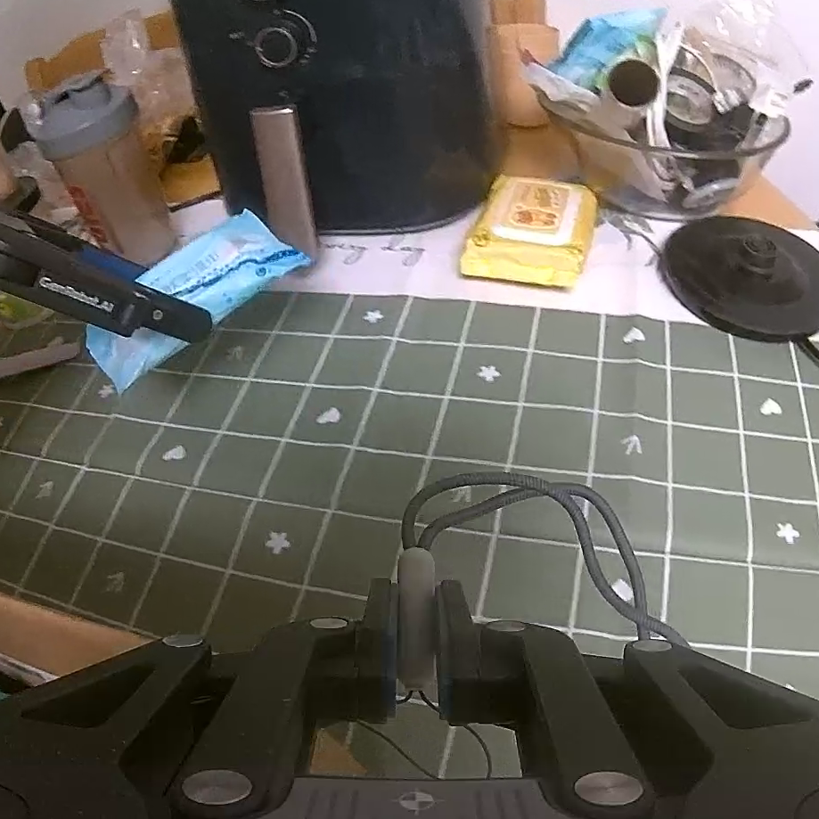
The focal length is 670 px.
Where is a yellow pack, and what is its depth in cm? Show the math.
Location: (530, 233)
Opposite edges: (475, 224), (593, 238)
Span in pixels = sqrt((593 - 475)^2 + (238 - 224)^2) = 119 px
Physical span ≈ 9.1 cm
Distance from the camera = focal length * physical span / span in pixels = 670 * 9.1 / 119 = 51.2 cm
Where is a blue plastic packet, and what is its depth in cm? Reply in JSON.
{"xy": [238, 257], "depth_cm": 34.1}
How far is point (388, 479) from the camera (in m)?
0.40
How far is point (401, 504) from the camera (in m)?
0.39
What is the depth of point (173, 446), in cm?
43.6
